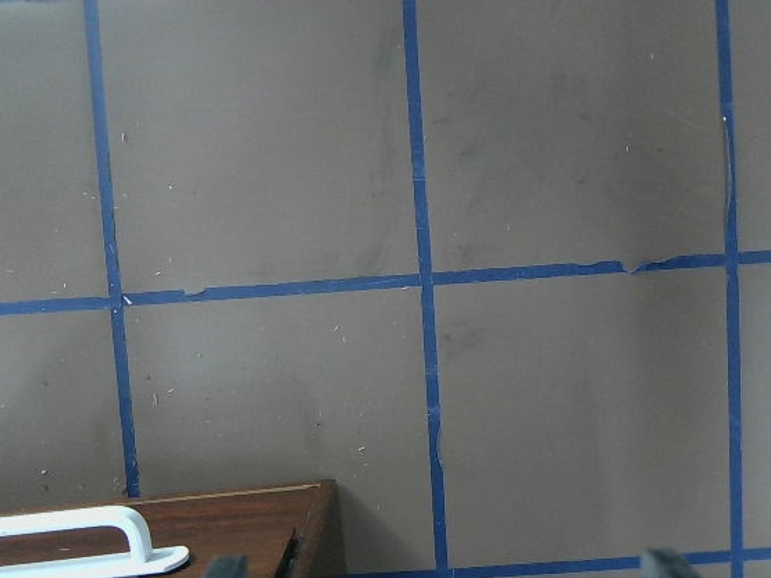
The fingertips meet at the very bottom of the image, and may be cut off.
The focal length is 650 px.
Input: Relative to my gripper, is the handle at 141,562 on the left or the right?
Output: Left
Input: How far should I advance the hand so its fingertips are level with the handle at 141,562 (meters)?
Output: 0.207 meters
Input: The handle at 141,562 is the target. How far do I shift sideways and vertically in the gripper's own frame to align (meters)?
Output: 0.161 meters to the left / 0.098 meters down
